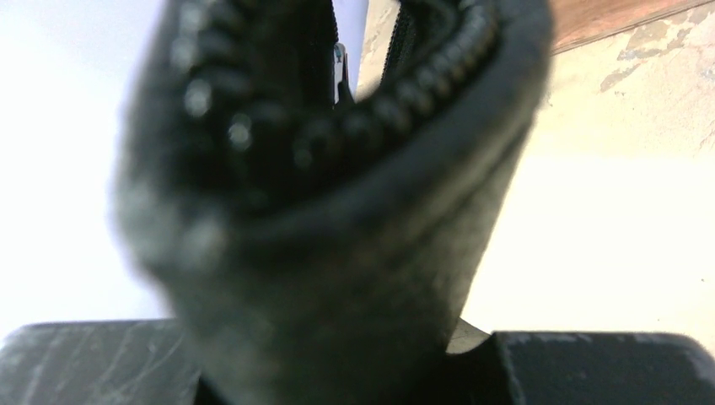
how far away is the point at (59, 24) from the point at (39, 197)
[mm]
approx. 280 millimeters
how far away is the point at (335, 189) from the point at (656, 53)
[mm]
approx. 371 millimeters
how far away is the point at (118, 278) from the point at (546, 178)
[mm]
approx. 686 millimeters
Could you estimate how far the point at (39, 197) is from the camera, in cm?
approx. 57.5 centimeters
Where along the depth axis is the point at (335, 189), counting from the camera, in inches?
approx. 1.9 inches
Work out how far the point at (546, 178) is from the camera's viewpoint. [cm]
approx. 37.0 centimeters
